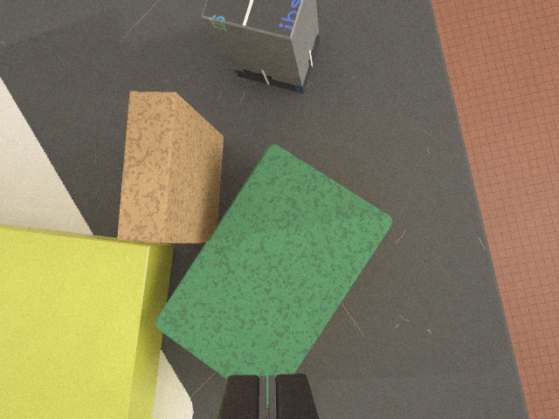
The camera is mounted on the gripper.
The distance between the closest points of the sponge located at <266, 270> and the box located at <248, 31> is 38 mm.
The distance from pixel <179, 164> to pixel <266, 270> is 63 mm.
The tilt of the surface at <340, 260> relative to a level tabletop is 0°.
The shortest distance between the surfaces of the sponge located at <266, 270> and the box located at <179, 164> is 4 mm.
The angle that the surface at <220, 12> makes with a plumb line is 90°.
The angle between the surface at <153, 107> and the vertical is 90°.
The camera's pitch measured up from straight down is 8°.
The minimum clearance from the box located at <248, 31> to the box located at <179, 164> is 35 mm.
